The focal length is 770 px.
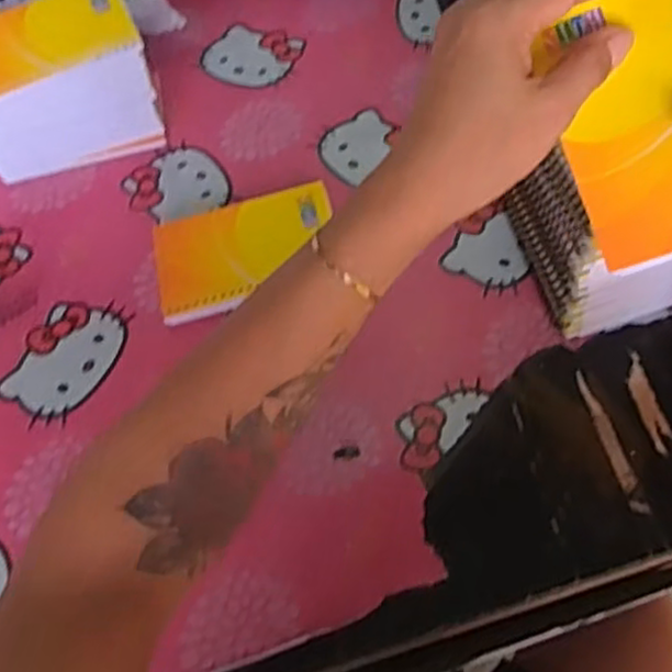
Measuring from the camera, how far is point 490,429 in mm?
511

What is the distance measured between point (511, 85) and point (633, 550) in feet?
0.997

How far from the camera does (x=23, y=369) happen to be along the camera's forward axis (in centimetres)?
59.2

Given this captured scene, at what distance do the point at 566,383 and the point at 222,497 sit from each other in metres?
0.259

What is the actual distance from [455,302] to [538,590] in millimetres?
195

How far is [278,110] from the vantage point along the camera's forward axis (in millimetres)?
655

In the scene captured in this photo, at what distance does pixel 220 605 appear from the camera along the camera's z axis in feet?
1.640

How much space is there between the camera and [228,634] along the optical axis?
0.493 m

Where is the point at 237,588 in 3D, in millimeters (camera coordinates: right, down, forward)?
(-54, 146, 502)

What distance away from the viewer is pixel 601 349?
1.699 feet

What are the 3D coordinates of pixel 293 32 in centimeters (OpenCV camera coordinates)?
(-3.7, -28.1, 69.2)

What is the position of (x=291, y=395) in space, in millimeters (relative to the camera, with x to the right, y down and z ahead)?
(-17, 24, 352)

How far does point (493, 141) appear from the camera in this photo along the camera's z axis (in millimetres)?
311

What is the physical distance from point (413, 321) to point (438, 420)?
7.5cm

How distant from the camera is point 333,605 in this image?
1.601ft

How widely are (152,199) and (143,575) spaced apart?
36.9 centimetres

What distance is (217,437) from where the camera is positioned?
1.127 ft
